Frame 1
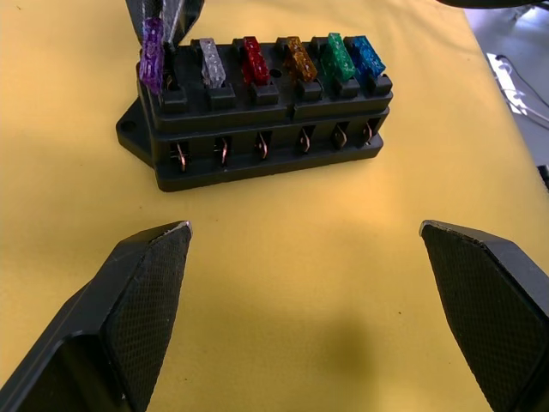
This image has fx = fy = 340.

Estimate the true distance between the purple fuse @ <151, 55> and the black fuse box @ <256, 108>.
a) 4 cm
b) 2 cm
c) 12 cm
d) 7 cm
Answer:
a)
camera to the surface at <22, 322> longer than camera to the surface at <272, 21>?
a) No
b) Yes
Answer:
a)
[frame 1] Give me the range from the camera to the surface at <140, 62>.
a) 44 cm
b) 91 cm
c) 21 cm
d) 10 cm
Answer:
d)
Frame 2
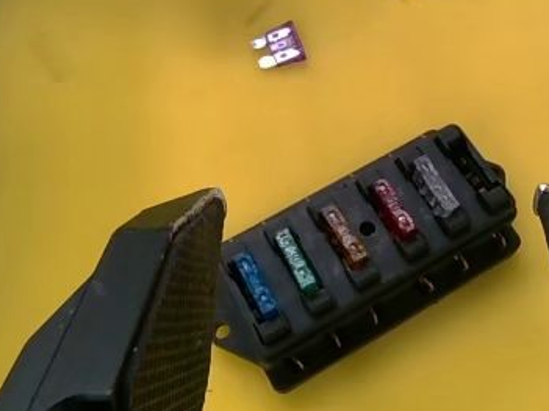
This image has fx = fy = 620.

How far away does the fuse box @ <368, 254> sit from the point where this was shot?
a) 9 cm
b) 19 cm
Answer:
b)
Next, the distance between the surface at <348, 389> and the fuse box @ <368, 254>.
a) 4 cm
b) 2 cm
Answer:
a)
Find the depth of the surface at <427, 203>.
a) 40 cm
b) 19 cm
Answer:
b)
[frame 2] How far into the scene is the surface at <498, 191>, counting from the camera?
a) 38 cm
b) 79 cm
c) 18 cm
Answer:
c)
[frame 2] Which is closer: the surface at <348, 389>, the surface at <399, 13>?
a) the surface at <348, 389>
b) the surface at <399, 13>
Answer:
a)
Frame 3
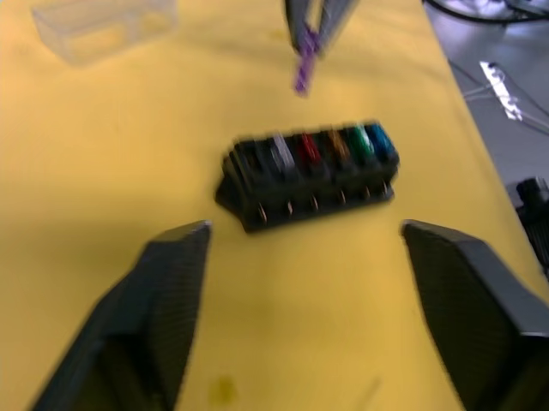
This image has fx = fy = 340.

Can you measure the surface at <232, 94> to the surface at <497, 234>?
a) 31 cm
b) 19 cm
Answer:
b)
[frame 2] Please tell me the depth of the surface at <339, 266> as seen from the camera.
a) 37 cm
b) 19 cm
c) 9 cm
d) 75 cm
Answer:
b)
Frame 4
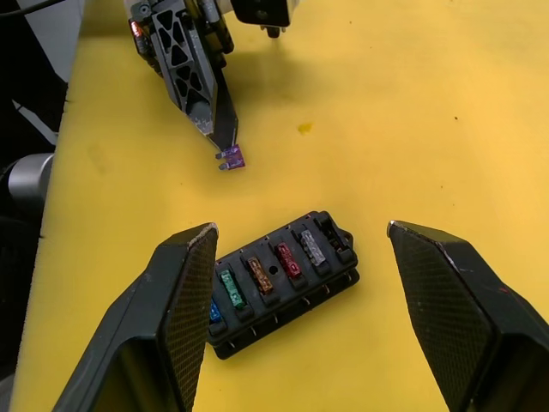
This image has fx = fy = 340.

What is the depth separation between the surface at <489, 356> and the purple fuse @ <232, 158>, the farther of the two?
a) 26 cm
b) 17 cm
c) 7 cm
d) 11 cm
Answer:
b)
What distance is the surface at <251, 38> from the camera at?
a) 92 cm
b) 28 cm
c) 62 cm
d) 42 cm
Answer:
b)
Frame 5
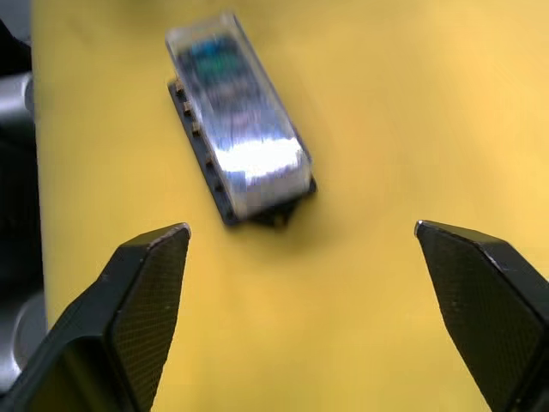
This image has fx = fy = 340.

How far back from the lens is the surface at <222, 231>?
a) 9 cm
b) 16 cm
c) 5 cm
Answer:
b)
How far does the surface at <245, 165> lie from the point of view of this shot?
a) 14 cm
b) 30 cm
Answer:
a)
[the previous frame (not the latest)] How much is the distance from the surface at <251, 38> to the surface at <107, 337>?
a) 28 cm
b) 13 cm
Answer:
a)
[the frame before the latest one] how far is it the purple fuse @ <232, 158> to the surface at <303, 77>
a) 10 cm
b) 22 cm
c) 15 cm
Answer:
a)
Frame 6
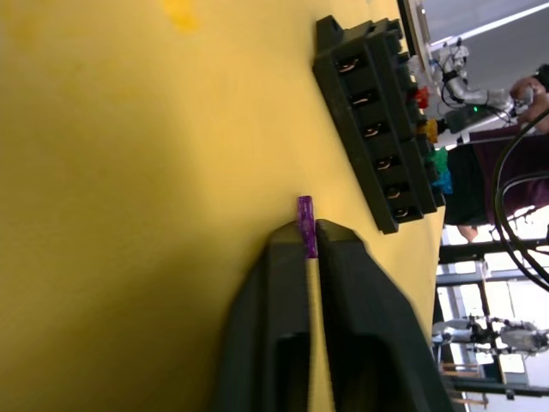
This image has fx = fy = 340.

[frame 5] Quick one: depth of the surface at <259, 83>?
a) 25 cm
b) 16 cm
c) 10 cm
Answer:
b)
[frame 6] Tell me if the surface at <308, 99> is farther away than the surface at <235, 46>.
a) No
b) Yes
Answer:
b)
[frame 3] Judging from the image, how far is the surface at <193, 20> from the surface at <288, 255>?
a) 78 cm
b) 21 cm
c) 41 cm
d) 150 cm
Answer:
b)
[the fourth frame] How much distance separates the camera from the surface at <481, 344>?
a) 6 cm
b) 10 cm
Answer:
a)
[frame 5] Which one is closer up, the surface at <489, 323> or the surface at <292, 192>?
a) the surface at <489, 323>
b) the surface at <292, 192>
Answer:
a)
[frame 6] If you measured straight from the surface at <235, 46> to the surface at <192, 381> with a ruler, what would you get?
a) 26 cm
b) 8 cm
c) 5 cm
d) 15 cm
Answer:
b)
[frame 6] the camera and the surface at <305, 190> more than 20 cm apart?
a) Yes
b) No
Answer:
b)
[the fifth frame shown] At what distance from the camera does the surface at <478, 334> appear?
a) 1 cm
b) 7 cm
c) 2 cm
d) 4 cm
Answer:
b)
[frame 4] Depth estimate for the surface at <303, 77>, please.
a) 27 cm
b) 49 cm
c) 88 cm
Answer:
a)
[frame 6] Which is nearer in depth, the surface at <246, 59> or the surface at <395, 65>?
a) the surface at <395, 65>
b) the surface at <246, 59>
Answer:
b)
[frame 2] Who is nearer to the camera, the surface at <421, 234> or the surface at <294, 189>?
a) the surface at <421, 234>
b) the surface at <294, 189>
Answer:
a)
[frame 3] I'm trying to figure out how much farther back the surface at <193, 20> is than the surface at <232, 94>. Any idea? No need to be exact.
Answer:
4 cm
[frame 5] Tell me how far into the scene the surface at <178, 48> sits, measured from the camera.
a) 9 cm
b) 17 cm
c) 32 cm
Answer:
b)
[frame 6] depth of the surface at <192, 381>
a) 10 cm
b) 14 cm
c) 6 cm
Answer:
c)
